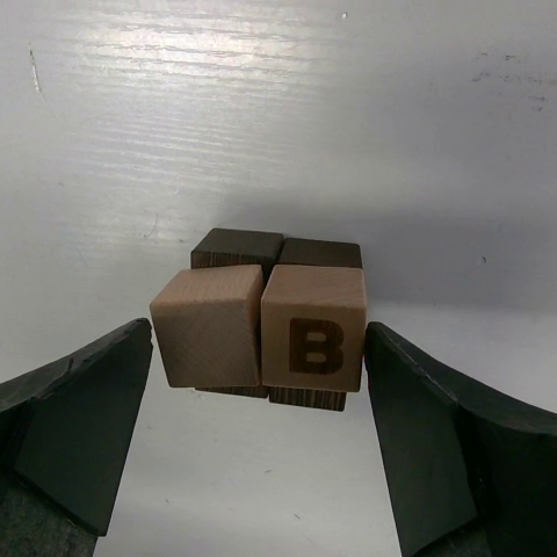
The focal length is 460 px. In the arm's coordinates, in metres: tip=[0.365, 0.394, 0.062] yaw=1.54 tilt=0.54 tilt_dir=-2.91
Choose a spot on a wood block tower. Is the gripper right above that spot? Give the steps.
Wood block tower: at (261, 304)
Spot straight below the gripper: (256, 332)
Offset right in the image ≈ 0.005 m
Offset up in the image ≈ 0.016 m
Image right, in the arm's axes = (cos(yaw), sin(yaw)) = (cos(1.54), sin(1.54)) = (0.031, 1.000)
Image up, in the arm's axes = (-sin(yaw), cos(yaw)) = (-1.000, 0.031)
Move = offset right × image right + offset up × image up = 0.005 × (0.031, 1.000) + 0.016 × (-1.000, 0.031) = (-0.016, 0.005) m
Goal = tip + move = (0.365, 0.394) + (-0.016, 0.005) = (0.349, 0.399) m
Length of the move = √((-0.016)² + 0.005²) = 0.017 m
Lined up (within 0.02 m)? 0.017 < 0.02, so yes
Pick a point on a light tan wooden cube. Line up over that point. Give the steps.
Light tan wooden cube: at (207, 326)
Spot straight below the gripper: (256, 332)
Offset right in the image ≈ -0.011 m
Offset up in the image ≈ 0.009 m
Image right, in the arm's axes = (cos(yaw), sin(yaw)) = (cos(1.54), sin(1.54)) = (0.031, 1.000)
Image up, in the arm's axes = (-sin(yaw), cos(yaw)) = (-1.000, 0.031)
Move = offset right × image right + offset up × image up = -0.011 × (0.031, 1.000) + 0.009 × (-1.000, 0.031) = (-0.009, -0.011) m
Goal = tip + move = (0.365, 0.394) + (-0.009, -0.011) = (0.356, 0.383) m
Length of the move = √((-0.009)² + (-0.011)²) = 0.014 m
Already lined up (within 0.02 m)? 0.014 < 0.02, so yes
